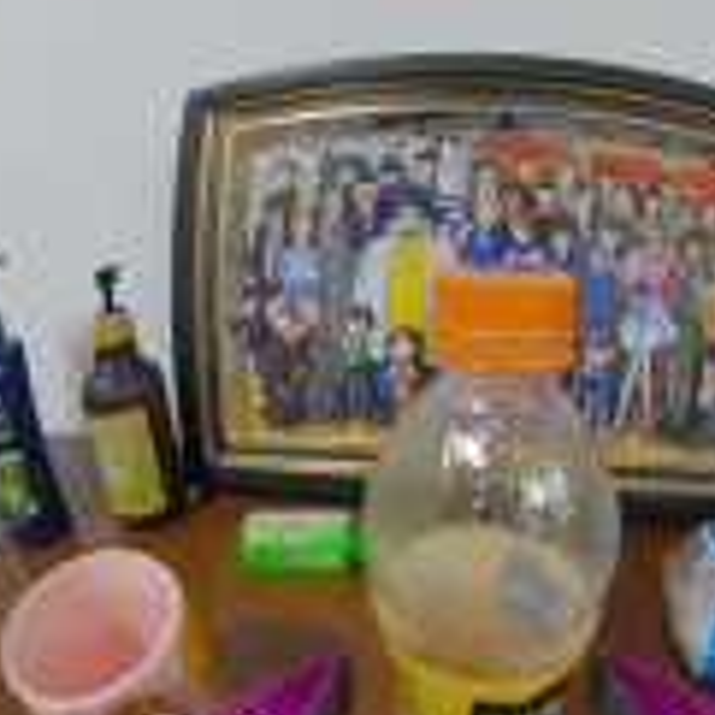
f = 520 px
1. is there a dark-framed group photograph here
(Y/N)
Y
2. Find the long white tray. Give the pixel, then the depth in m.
This photo doesn't show any long white tray.
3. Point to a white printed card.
I'd need a view that shows the white printed card, and this one doesn't.
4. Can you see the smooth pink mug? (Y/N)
Y
